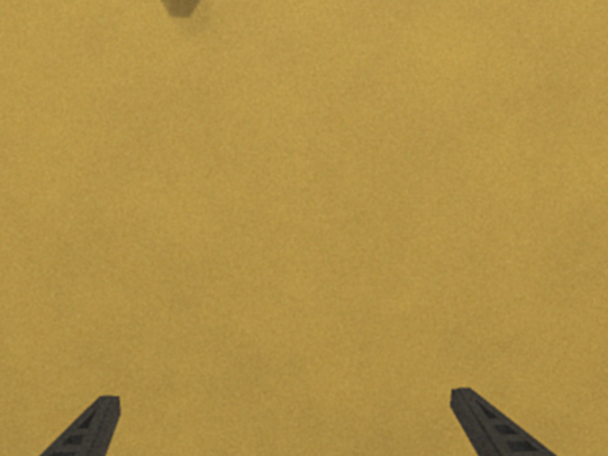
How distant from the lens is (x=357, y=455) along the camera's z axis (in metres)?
0.352

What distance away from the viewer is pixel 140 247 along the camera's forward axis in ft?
1.002

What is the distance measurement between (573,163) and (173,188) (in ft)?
0.672

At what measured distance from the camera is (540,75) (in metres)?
0.301

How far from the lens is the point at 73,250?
0.992ft

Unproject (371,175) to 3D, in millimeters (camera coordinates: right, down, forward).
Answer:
(34, -26, 307)

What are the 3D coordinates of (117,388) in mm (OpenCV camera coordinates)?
(-104, 90, 326)

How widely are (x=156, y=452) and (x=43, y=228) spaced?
0.476 feet

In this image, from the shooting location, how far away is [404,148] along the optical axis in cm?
30.4

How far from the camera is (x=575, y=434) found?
1.186 ft

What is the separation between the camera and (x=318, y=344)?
330mm

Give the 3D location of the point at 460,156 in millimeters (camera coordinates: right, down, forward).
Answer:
(79, -36, 308)

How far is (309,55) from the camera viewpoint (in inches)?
11.33

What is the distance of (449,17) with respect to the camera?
0.950ft
